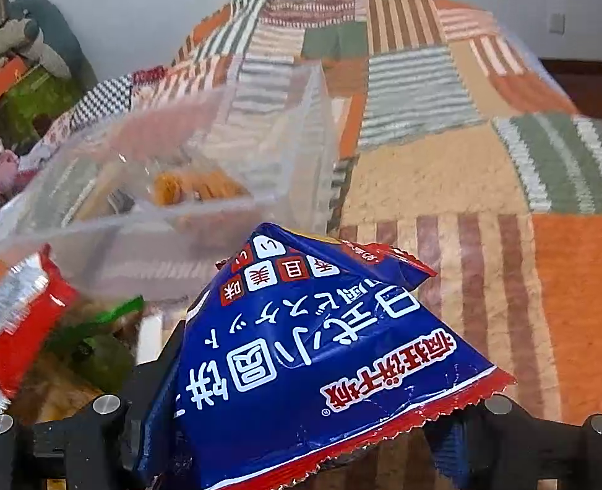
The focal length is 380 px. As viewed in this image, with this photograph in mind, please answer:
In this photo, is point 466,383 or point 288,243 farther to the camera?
point 288,243

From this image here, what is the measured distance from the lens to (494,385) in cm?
7.2

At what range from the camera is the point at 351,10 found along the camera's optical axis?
594 mm

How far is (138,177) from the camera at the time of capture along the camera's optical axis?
0.334 metres

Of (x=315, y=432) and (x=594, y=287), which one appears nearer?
(x=315, y=432)

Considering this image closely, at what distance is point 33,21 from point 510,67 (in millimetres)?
1822

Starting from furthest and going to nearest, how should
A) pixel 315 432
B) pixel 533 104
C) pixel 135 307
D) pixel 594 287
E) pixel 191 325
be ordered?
1. pixel 533 104
2. pixel 135 307
3. pixel 594 287
4. pixel 191 325
5. pixel 315 432

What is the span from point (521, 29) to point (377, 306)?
1759 millimetres

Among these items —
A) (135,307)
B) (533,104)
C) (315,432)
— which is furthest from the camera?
(533,104)

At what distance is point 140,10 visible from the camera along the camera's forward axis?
1.322 metres

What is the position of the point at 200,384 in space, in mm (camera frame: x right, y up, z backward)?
(-24, -34, -86)

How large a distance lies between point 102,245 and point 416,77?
1.390ft

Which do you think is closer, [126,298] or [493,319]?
[493,319]

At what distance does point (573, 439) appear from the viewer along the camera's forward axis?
6.1 cm

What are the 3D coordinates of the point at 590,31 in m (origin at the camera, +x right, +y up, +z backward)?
(1.325, 0.963, -1.161)

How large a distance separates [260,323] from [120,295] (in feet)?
0.595

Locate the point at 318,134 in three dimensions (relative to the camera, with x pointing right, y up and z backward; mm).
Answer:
(11, 71, -238)

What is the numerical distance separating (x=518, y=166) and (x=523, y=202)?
33 mm

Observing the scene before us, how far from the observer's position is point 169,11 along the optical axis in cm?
133.7

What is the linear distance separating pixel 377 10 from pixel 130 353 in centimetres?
65.2

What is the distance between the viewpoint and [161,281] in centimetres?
21.6

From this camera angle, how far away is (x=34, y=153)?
967 millimetres

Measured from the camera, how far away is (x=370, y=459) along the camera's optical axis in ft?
0.451
